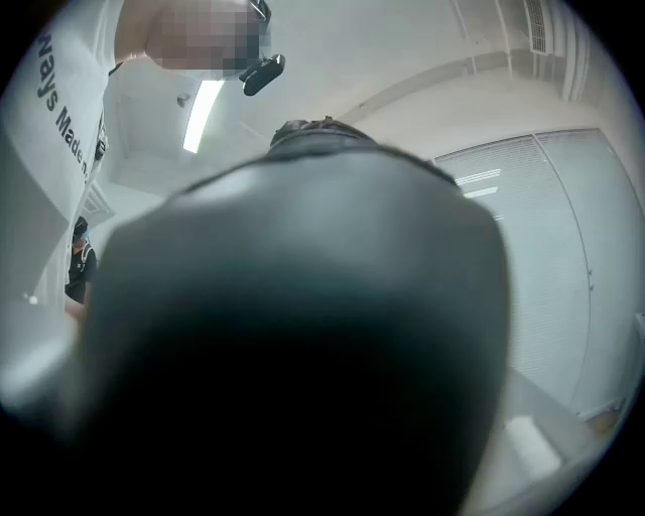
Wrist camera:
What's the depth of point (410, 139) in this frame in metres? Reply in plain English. 1.40 meters, roughly.
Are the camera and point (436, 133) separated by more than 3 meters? No.
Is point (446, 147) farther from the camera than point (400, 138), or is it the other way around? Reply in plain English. I think point (400, 138).
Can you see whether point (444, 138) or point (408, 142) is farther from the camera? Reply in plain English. Point (408, 142) lies farther out.
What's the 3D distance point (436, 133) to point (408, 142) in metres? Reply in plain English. Estimated: 0.35 meters.
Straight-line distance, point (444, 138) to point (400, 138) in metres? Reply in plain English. About 0.54 meters, straight-line.
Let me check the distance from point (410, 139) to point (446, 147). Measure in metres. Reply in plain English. My estimate is 0.46 meters.
